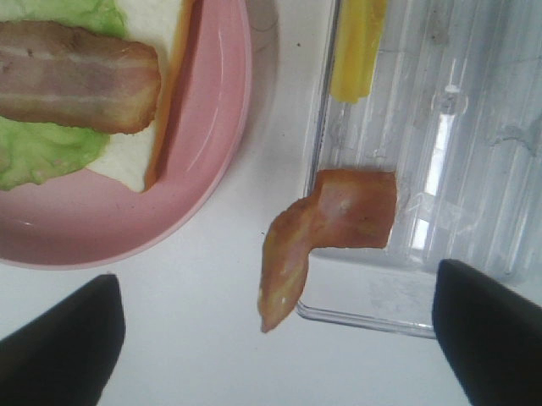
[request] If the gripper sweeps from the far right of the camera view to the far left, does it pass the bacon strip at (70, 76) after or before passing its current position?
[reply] after
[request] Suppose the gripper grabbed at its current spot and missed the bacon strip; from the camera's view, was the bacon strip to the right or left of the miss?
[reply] left
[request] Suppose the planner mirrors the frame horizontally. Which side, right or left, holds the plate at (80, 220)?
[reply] right
